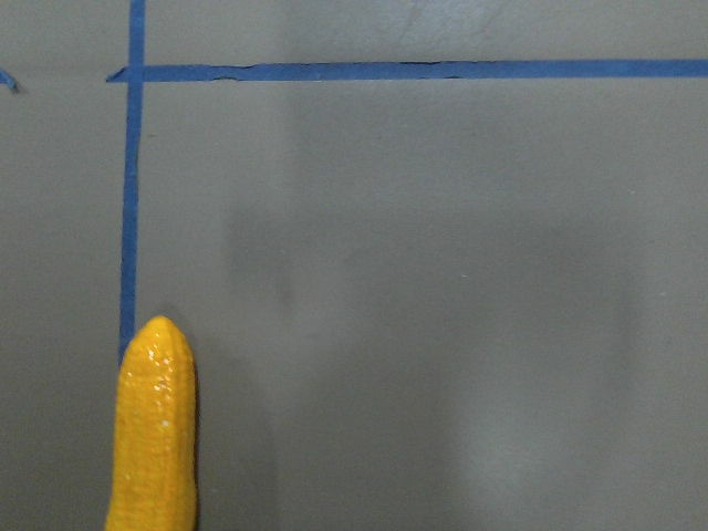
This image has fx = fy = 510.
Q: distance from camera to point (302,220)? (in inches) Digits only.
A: 12.6
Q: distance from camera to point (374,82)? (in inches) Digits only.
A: 12.3
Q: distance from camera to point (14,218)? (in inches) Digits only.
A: 13.2
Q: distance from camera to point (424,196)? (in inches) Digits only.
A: 12.3
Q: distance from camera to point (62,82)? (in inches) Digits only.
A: 12.9
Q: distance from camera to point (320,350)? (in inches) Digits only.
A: 12.6
